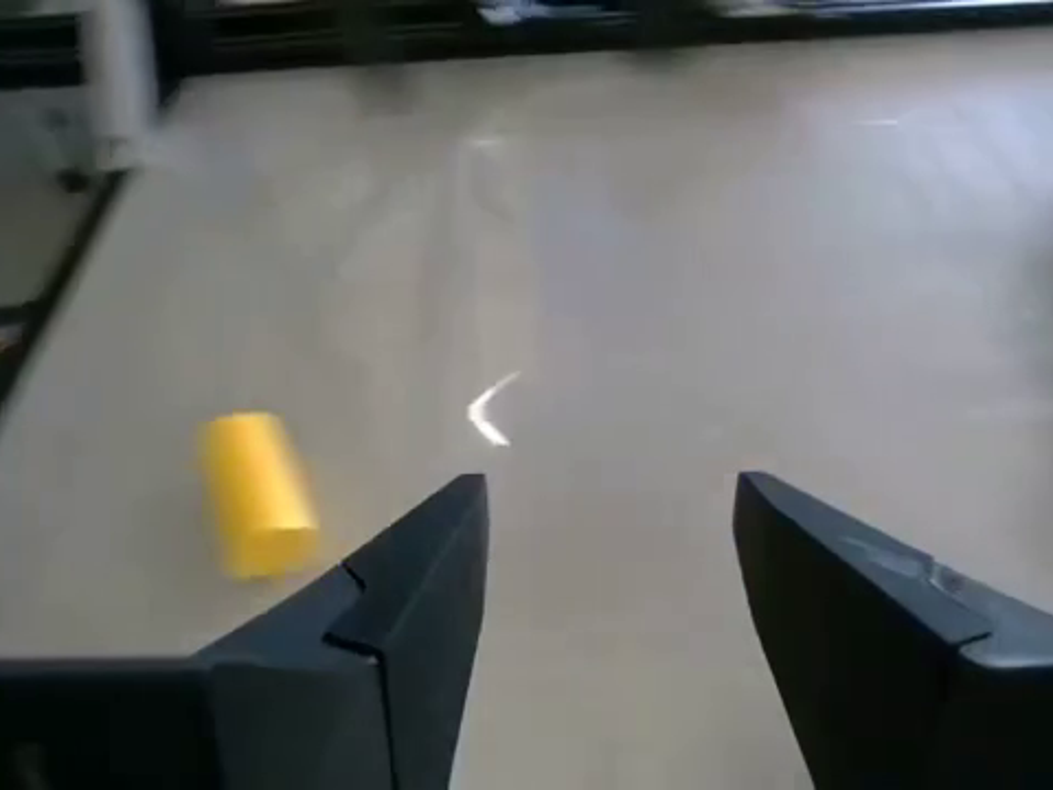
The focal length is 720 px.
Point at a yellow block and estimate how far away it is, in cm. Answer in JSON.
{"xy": [255, 483], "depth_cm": 26.9}
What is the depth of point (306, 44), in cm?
50.9
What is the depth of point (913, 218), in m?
0.390
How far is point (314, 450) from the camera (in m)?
0.309
